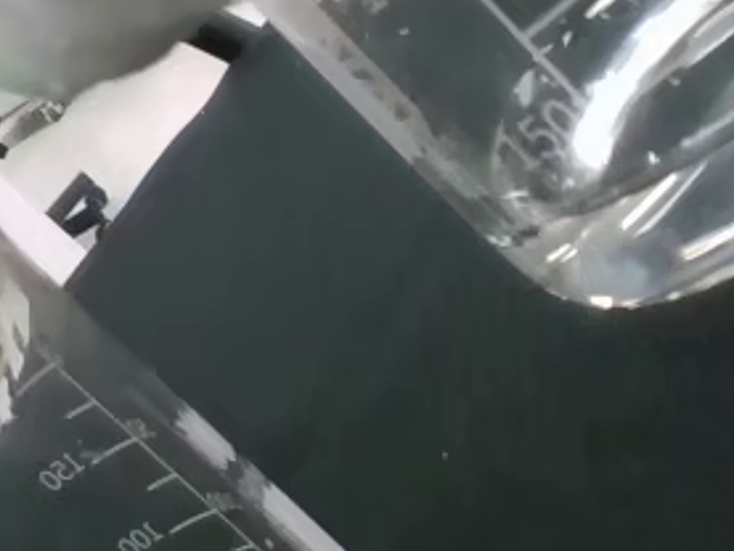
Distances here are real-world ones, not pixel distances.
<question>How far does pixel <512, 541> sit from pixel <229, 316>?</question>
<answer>18.4 centimetres.</answer>
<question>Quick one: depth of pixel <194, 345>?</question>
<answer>42.7 centimetres.</answer>
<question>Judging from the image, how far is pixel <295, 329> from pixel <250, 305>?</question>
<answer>3.6 centimetres.</answer>
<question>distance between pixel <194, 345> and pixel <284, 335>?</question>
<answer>4.7 centimetres.</answer>
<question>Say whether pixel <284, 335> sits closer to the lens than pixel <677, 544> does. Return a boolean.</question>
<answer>False</answer>
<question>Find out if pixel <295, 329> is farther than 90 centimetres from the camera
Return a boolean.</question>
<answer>False</answer>
